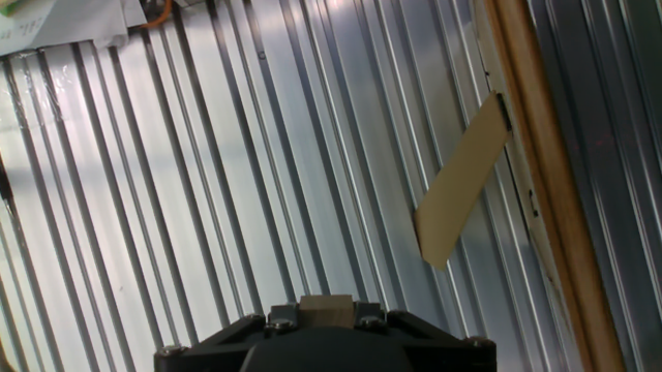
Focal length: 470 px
The camera is separated from the surface at (51, 214) by 21 inches.
The distance separating the surface at (386, 29) and the surface at (104, 130) is roughly 13 inches.
The range from the camera to the surface at (386, 29) is 21 inches.
